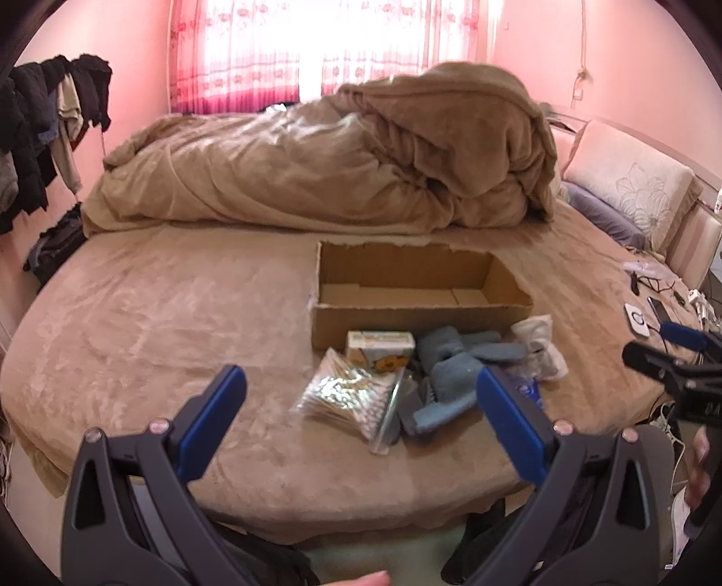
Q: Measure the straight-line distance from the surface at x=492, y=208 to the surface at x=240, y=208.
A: 551 millimeters
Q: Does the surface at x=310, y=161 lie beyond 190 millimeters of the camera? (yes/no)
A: Yes
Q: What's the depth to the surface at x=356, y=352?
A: 256 millimeters
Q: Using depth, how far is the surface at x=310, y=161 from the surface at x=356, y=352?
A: 365 millimeters
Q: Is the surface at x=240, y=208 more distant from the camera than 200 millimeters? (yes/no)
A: Yes
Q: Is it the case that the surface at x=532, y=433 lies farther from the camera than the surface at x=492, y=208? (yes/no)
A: No
